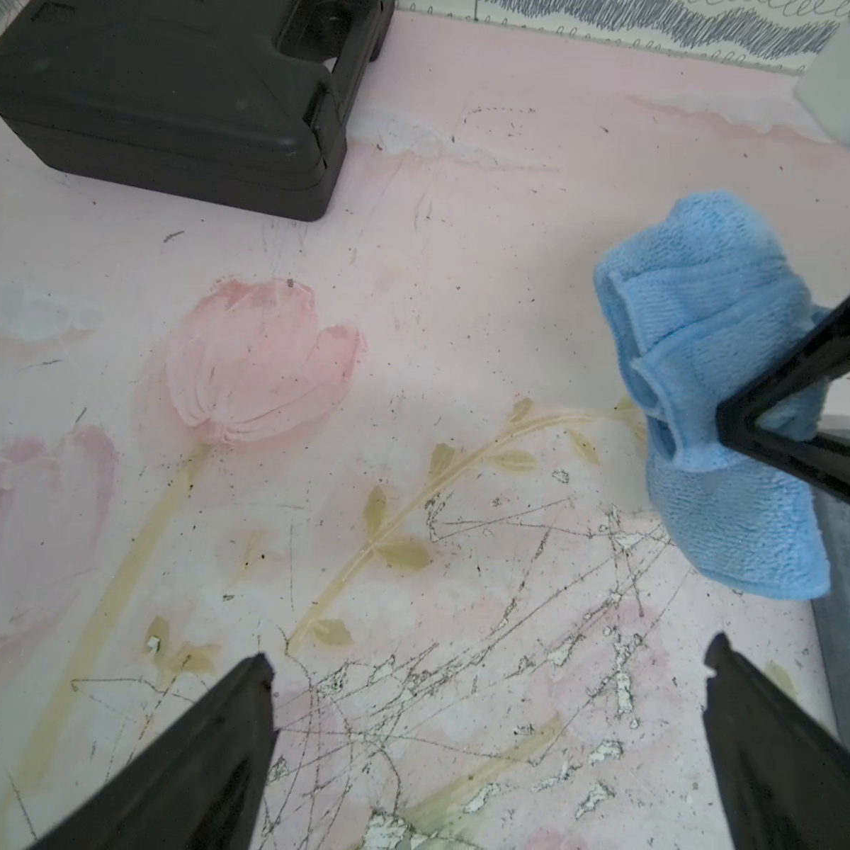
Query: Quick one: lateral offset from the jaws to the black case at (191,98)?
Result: left 170 mm
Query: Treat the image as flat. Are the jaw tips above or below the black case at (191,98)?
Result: below
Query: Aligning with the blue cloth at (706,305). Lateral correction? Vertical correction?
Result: right 85 mm and up 39 mm
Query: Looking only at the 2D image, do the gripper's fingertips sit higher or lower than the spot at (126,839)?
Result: higher
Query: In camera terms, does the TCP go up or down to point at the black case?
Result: up
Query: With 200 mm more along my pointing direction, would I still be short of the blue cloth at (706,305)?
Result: no
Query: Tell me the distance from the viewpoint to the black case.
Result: 270 mm
